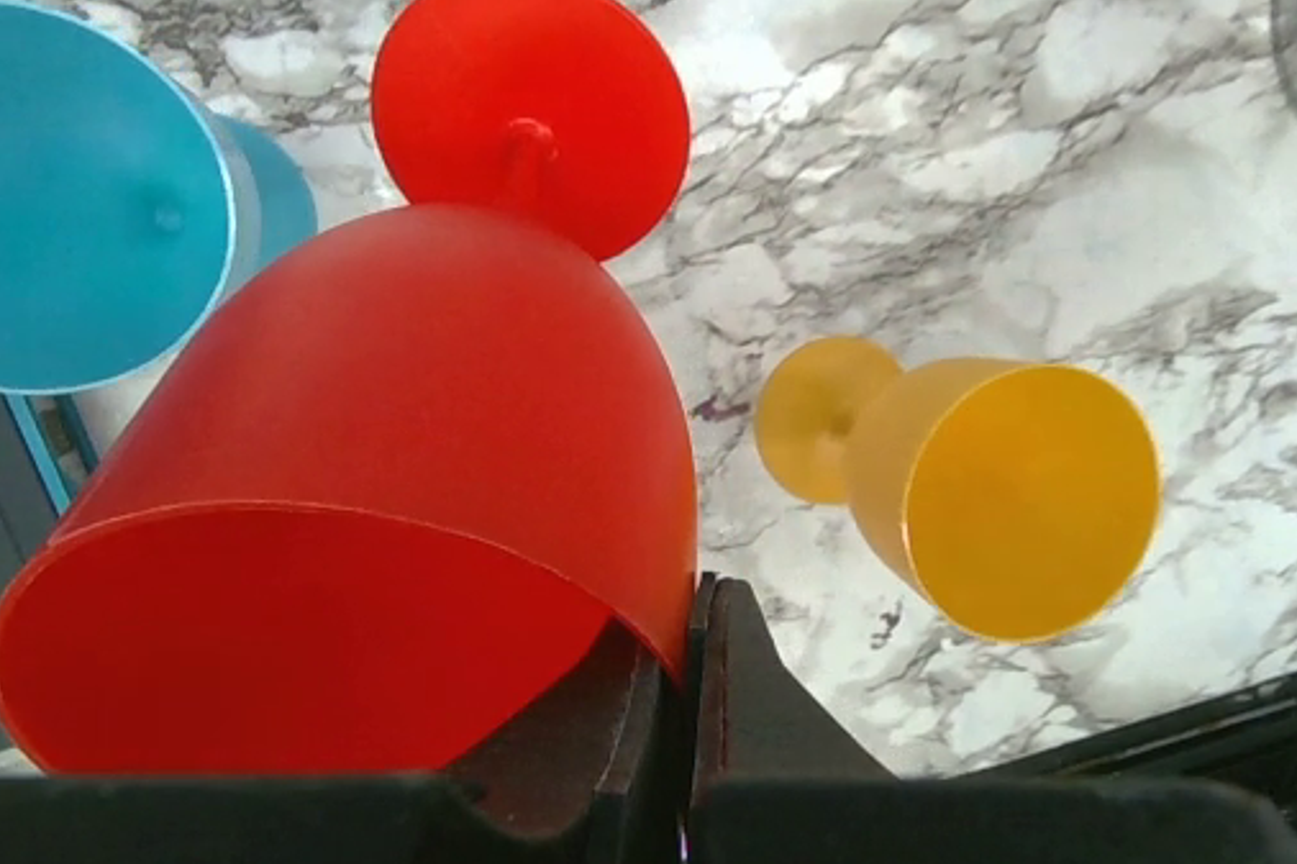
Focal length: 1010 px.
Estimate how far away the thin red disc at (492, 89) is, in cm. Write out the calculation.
Real span ≈ 7.1 cm
Edges: (381, 55), (687, 149)
Apparent span = √((687 - 381)² + (149 - 55)²) = 320 px
Distance from the camera = focal length · real span / apparent span = 1010 · 7.1 / 320 = 22.4 cm
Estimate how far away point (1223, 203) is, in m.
0.47
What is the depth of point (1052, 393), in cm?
30.0
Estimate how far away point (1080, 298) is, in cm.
46.5
